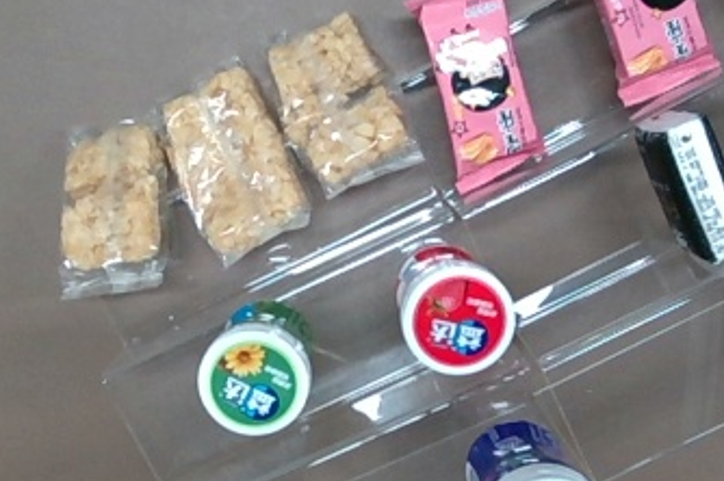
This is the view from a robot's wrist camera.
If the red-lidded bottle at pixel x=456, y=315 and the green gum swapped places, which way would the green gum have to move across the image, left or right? right
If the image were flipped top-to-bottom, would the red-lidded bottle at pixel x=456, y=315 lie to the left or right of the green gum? right
